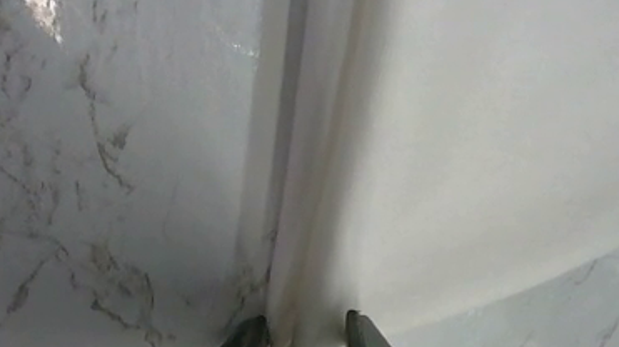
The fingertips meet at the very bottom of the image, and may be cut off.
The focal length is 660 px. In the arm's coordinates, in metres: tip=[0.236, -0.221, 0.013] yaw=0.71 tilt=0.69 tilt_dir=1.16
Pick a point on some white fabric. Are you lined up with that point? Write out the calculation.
White fabric: at (554, 35)
Going straight down, the gripper lands at: (288, 319)
Gap right in the picture ~ 0.080 m
Gap up in the picture ~ 0.052 m
Picture right, in the arm's axes = (cos(yaw), sin(yaw)) = (cos(0.71), sin(0.71)) = (0.758, 0.652)
Picture up, in the arm's axes = (-sin(yaw), cos(yaw)) = (-0.652, 0.758)
Move = gap right * picture right + gap up * picture up = 0.080 * (0.758, 0.652) + 0.052 * (-0.652, 0.758) = (0.027, 0.092) m
Target = tip + move = (0.236, -0.221) + (0.027, 0.092) = (0.263, -0.129) m
Length of the move = sqrt(0.027**2 + 0.092**2) = 0.096 m
Lined up (within 0.02 m)? 0.096 >= 0.02, so no
